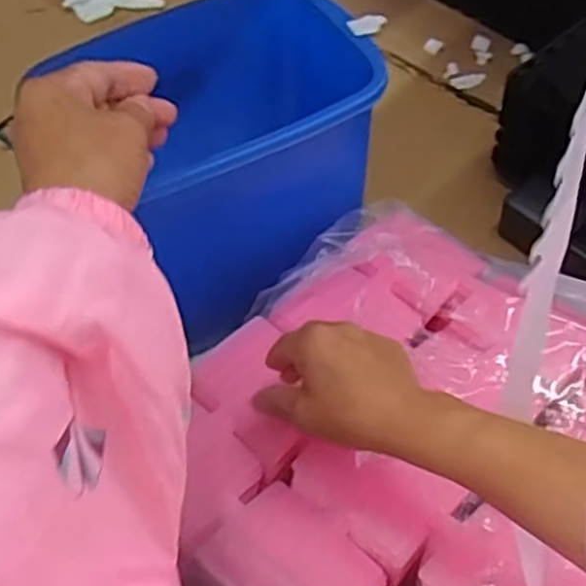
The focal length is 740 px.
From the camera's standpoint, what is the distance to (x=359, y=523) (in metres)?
0.442

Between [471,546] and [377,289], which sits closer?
[471,546]

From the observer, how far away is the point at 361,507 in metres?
0.449

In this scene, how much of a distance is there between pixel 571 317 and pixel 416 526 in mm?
190

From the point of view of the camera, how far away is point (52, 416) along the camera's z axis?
26.4 centimetres

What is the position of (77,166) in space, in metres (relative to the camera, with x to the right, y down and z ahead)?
(-0.091, -0.053, 0.320)

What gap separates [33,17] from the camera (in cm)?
103.8

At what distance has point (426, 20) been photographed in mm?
959

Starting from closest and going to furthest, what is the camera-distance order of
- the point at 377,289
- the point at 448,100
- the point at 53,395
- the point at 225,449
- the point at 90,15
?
the point at 53,395 < the point at 225,449 < the point at 377,289 < the point at 448,100 < the point at 90,15

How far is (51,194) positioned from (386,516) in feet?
0.898

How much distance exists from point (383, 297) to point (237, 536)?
0.695ft

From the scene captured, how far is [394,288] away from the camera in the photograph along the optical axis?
0.558 metres

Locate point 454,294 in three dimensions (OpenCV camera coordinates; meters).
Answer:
(0.118, 0.002, 0.541)

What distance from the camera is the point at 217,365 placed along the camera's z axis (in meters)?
0.526

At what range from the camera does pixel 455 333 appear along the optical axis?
0.524 metres

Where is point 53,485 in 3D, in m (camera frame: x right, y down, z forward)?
(-0.085, 0.068, 0.257)

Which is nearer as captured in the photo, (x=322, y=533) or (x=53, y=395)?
(x=53, y=395)

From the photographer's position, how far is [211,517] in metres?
0.445

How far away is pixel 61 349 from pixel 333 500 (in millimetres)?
240

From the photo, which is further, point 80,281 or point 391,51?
point 391,51

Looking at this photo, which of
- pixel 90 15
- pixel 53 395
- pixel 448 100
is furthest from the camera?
pixel 90 15

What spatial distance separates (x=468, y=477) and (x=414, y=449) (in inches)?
1.22
